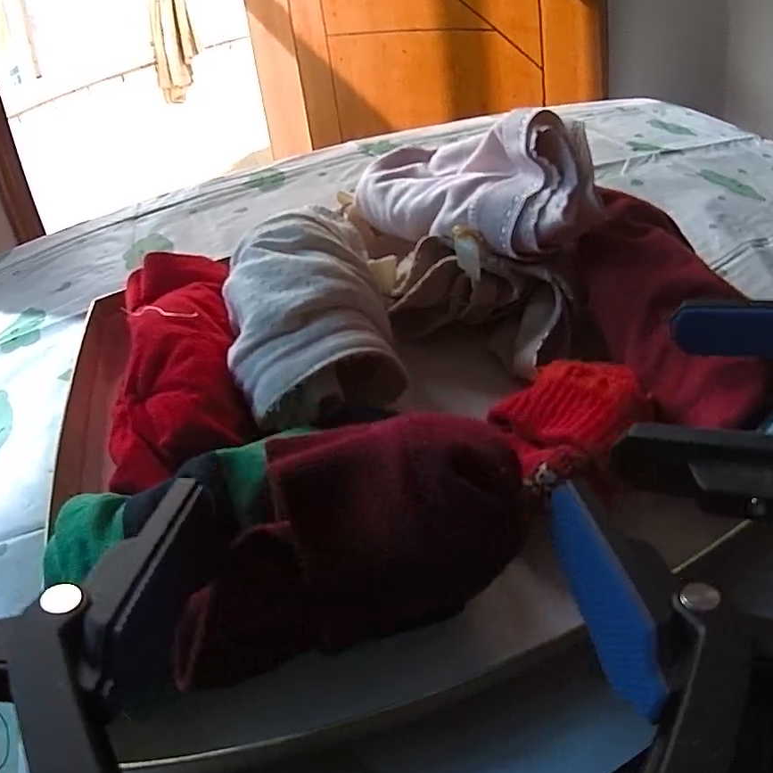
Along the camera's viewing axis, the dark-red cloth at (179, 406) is 0.171 m out.
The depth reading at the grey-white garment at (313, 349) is 0.174 m.
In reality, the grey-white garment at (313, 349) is 0.055 m wide.
